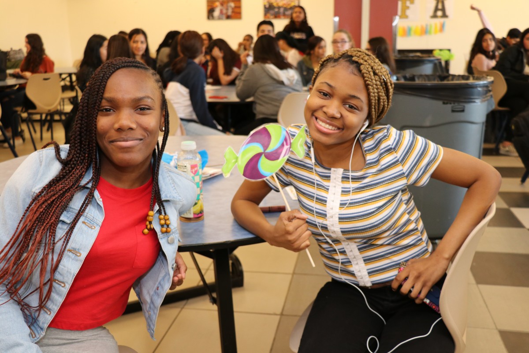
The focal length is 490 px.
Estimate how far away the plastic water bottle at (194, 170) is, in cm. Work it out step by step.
Edge pixels: (188, 140), (192, 221)
Real size ≈ 24.1 cm
Size in pixels = √((192 − 188)² + (221 − 140)²) = 81 px
Distance = focal length × real size / size in pixels = 490 × 24.1 / 81 = 145.8 cm
